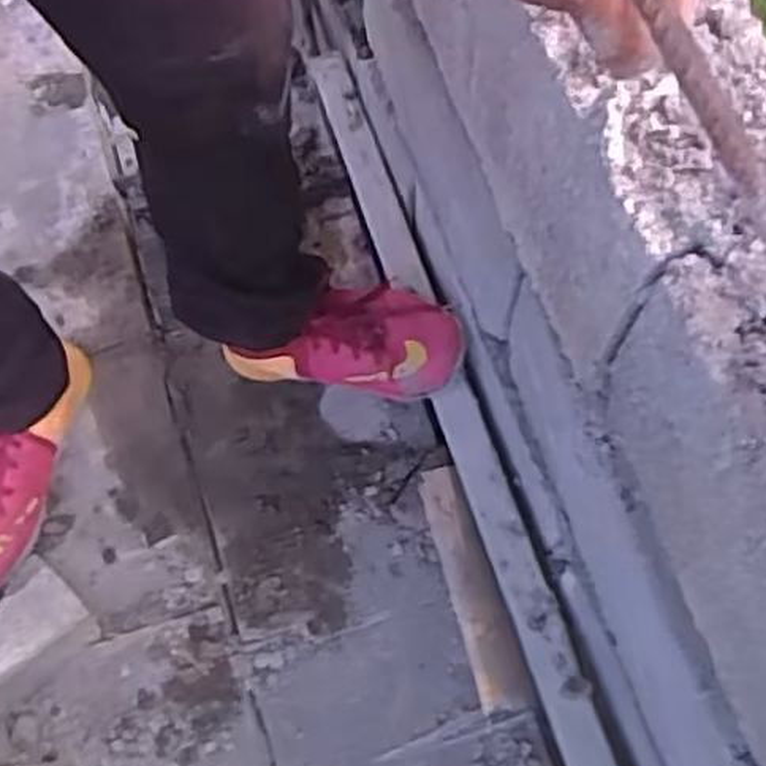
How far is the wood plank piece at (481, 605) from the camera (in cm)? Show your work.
Opposite edges: (439, 466), (511, 711)
Physical size ≈ 25.3 cm
Apparent size = sqrt((511 - 439)^2 + (711 - 466)^2) = 255 px
Focal length ≈ 920 px
Distance from the camera = focal length * physical size / apparent size = 920 * 25.3 / 255 = 91.3 cm
